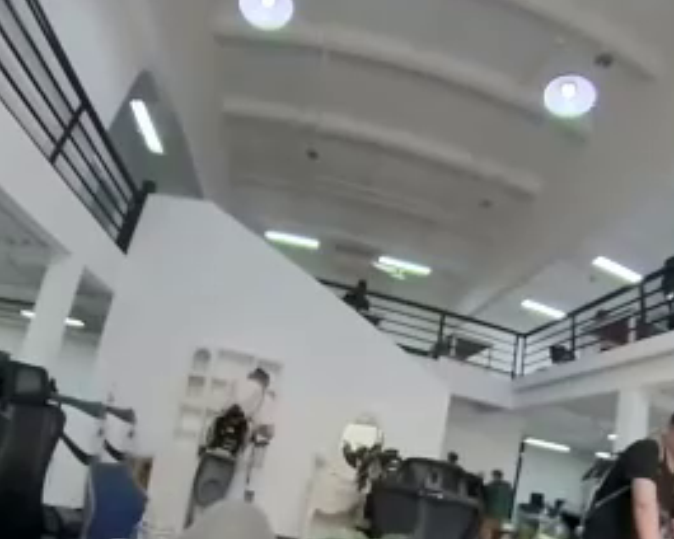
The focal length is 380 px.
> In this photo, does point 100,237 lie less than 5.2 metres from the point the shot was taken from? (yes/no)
yes
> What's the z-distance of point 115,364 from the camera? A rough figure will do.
That's 3.4 metres.
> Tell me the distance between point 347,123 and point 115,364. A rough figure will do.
The distance is about 4.8 metres.
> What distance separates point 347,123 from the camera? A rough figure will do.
6.2 metres or so.
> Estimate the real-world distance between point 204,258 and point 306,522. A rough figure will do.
About 2.9 metres.
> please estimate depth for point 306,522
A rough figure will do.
2.8 metres from the camera.
